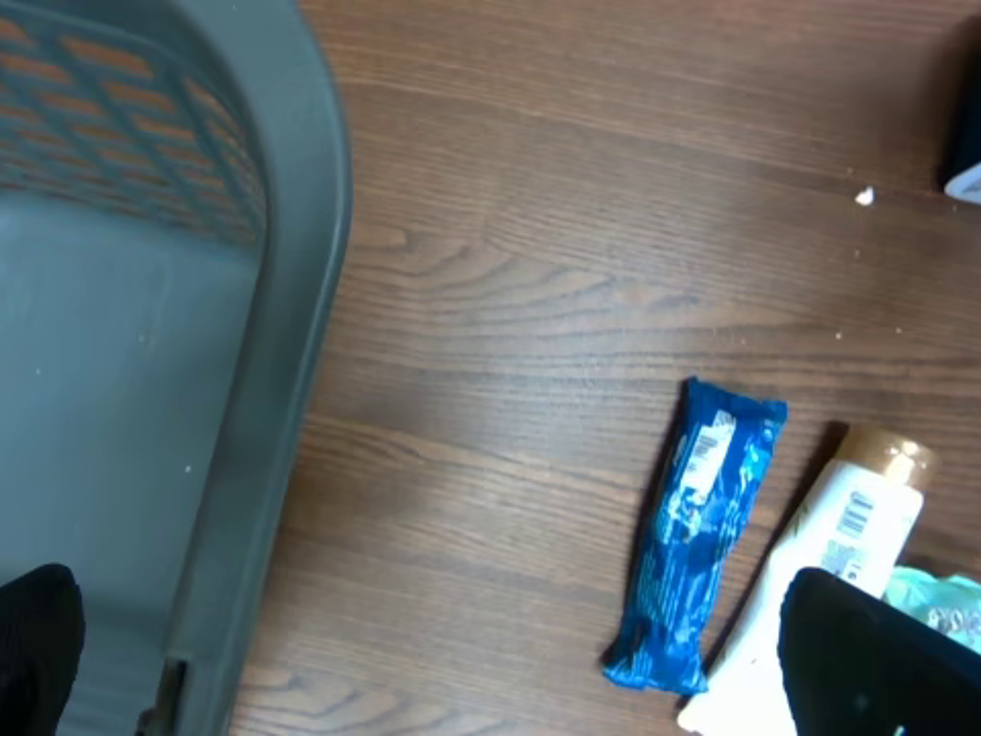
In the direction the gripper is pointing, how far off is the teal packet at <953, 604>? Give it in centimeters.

about 21.0 centimetres

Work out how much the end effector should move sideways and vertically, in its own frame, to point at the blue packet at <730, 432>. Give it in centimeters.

right: 17.9 centimetres; down: 12.9 centimetres

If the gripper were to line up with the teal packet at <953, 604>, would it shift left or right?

right

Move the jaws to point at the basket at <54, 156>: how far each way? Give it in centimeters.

left: 17.5 centimetres; up: 2.6 centimetres

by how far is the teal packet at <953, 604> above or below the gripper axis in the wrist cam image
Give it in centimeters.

down: 21.5 centimetres

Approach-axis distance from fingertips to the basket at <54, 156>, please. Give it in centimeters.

about 25.4 centimetres

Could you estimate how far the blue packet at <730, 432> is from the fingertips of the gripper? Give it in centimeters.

about 34.0 centimetres

